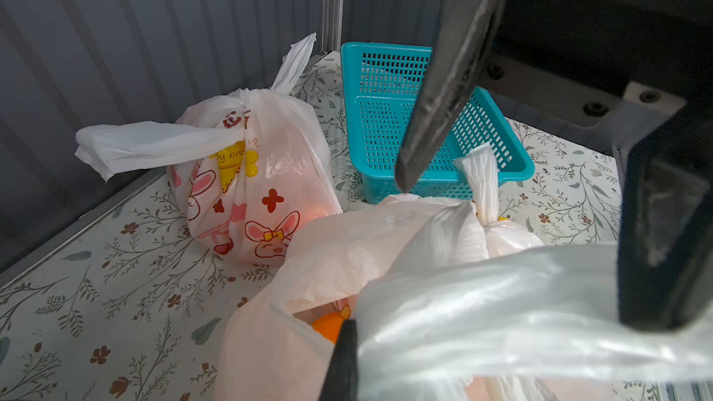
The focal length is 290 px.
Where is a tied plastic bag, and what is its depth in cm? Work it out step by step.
Position in the image: (246, 149)
Endpoints: (199, 103), (264, 261)
Span in the image = √((264 - 199)² + (261 - 103)²) = 171 px
True span ≈ 19.3 cm
Depth = focal length × true span / span in the image = 290 × 19.3 / 171 = 32.7 cm
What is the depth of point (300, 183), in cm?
32.1
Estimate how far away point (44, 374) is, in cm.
27.9
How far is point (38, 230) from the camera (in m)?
0.371
